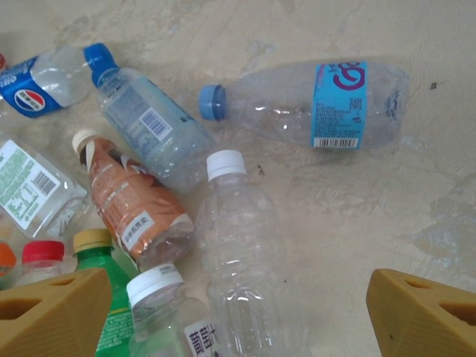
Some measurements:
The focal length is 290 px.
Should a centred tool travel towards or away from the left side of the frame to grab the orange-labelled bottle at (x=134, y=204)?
towards
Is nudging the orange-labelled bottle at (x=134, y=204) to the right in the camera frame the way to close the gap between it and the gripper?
yes
